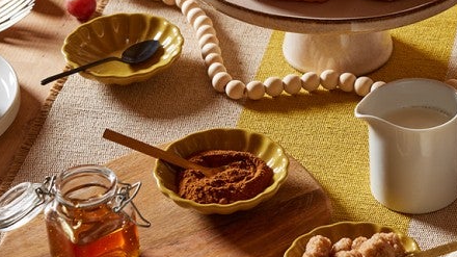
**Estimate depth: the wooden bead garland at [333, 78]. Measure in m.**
Around 1.458 m.

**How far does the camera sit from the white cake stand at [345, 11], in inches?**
Around 54.4 in.

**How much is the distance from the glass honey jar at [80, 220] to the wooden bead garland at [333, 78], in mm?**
Around 286 mm.

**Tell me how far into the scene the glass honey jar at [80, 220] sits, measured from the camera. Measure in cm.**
Around 125.8 cm.

